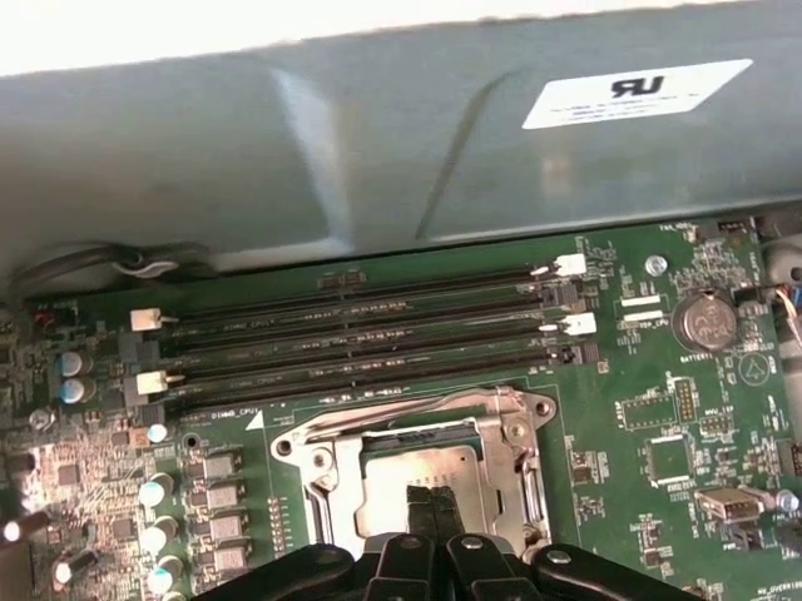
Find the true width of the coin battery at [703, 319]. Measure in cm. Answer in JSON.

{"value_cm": 2.3}

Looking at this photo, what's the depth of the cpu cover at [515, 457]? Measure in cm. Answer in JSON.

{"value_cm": 17.5}

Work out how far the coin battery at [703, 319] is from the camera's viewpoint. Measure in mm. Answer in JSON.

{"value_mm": 182}

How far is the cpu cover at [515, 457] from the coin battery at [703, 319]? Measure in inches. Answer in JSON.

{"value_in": 3.4}

